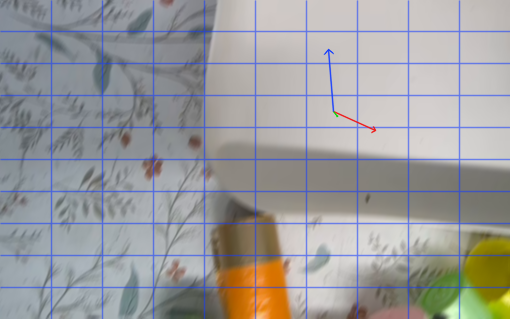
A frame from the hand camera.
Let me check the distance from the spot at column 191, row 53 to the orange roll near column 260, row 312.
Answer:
roughly 0.205 metres
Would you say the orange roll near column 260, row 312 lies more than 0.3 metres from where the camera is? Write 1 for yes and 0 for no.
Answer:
0
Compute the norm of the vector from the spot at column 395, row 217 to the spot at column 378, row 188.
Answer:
roughly 0.072 metres
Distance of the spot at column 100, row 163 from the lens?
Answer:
roughly 0.265 metres
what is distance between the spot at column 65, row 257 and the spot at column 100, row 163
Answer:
roughly 0.070 metres
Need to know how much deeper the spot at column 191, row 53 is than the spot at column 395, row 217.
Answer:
roughly 0.087 metres
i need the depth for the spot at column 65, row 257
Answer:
roughly 0.249 metres
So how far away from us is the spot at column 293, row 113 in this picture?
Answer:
roughly 0.279 metres
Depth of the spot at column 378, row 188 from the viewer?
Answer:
roughly 0.272 metres
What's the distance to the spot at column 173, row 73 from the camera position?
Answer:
roughly 0.284 metres
